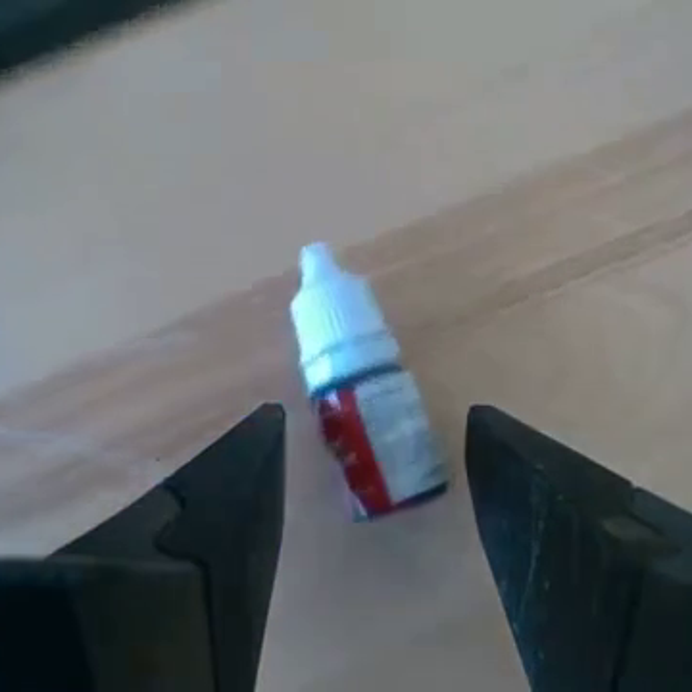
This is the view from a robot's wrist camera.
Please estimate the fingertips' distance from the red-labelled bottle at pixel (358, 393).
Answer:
0.013 metres
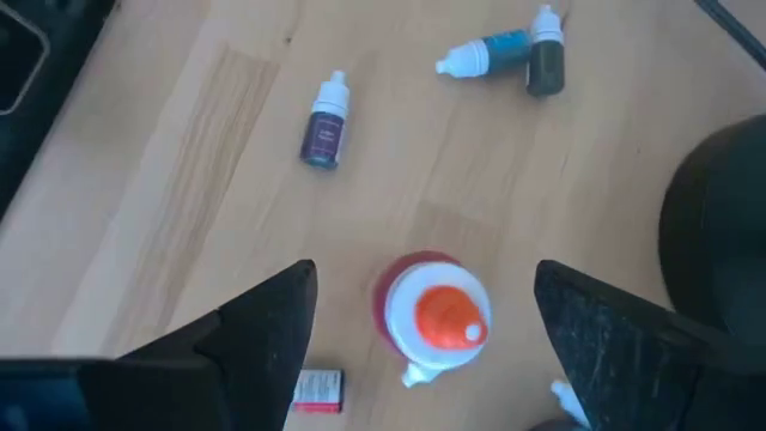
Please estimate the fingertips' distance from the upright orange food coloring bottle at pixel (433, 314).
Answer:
0.017 metres
